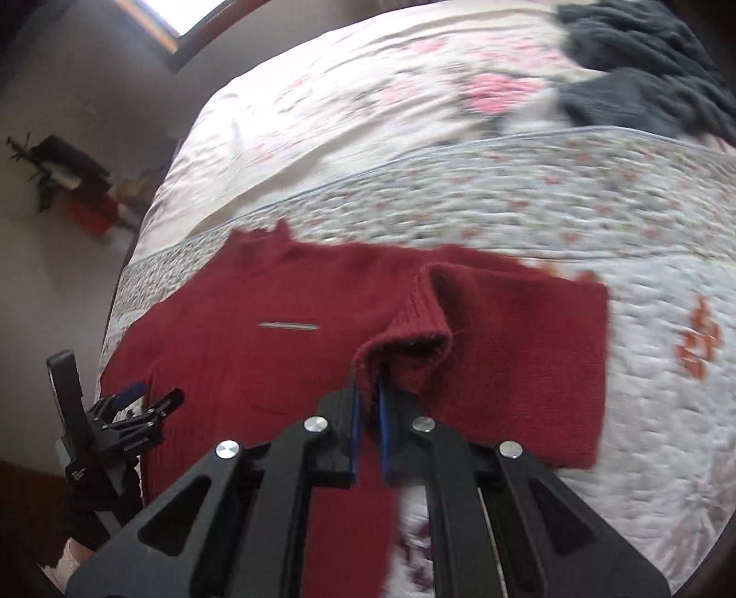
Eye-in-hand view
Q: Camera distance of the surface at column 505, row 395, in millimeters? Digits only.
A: 179
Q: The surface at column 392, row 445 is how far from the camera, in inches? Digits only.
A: 3
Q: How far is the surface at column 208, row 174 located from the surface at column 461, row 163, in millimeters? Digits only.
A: 659
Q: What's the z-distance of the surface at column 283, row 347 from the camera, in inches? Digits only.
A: 12
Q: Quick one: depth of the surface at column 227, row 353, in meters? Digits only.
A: 0.34
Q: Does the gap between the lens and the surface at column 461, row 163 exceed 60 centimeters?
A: no
